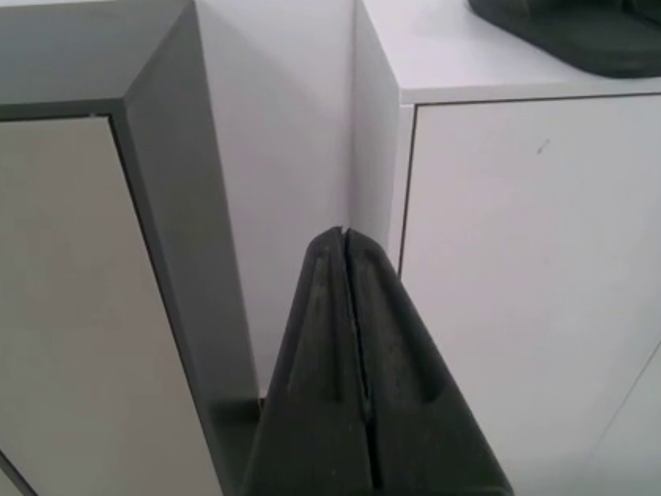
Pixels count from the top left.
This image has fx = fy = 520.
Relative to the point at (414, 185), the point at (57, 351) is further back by 6 centimeters.
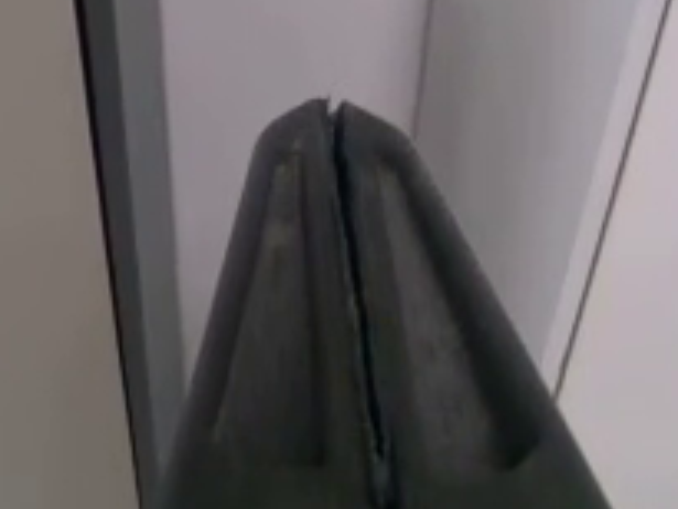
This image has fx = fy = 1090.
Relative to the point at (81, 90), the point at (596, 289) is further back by 10 centimeters.
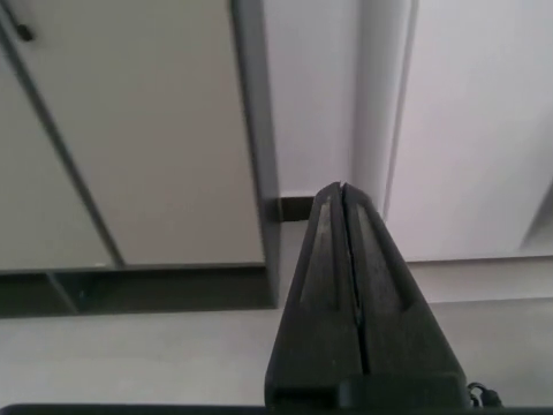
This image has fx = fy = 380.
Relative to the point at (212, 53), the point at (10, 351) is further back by 31 centimeters.
